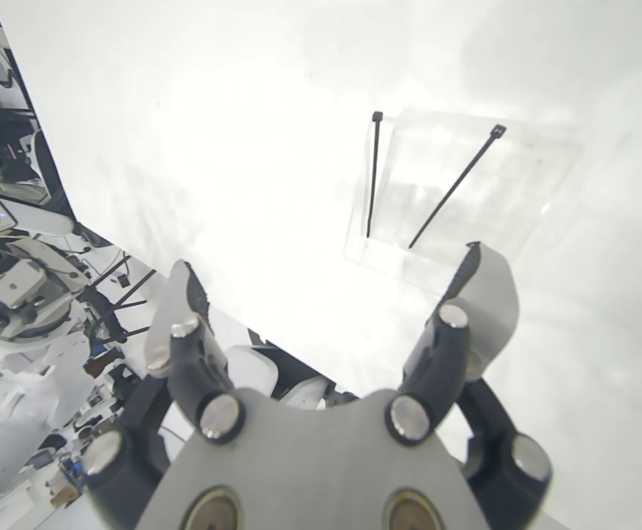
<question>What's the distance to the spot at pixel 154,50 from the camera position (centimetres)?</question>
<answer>Maybe 23.0 cm.</answer>
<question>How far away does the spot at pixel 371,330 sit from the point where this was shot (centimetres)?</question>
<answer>I'd estimate 24.5 cm.</answer>
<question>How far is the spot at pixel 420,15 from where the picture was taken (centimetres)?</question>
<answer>11.9 cm.</answer>
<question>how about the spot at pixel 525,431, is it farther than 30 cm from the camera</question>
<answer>No.</answer>
